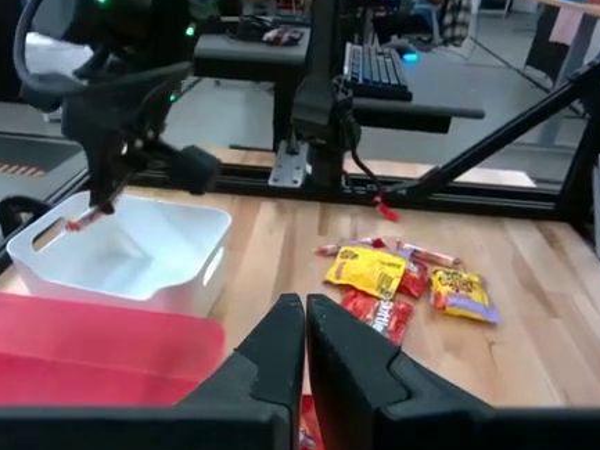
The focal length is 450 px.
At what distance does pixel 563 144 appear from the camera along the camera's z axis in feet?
11.298

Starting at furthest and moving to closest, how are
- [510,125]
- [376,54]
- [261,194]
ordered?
[376,54] > [261,194] > [510,125]

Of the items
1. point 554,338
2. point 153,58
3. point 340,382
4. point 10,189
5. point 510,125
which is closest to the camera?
point 340,382

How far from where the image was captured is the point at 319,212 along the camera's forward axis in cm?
66.6

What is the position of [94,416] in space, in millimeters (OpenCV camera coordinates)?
(-16, 15, 34)

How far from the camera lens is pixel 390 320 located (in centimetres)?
46.8

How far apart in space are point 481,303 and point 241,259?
0.903ft

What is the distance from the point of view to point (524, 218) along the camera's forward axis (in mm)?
688

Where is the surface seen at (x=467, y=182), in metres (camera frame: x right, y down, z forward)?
(0.265, -0.068, 0.738)

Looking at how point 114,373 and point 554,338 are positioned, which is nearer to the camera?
point 114,373

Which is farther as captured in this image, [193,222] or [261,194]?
[261,194]

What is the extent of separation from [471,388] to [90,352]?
13.44 inches

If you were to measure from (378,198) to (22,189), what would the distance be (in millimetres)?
2538

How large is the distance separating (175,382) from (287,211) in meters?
0.335

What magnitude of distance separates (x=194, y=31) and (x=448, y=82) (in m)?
0.888

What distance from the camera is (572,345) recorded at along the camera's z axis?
46.4cm

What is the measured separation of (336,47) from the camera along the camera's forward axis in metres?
0.566

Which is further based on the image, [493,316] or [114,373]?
[493,316]

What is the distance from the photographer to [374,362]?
71 millimetres

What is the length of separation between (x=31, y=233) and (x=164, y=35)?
24.7 cm

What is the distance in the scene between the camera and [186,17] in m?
0.352

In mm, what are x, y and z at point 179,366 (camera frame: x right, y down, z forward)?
(-106, 124, 383)

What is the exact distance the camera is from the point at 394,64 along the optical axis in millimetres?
1160
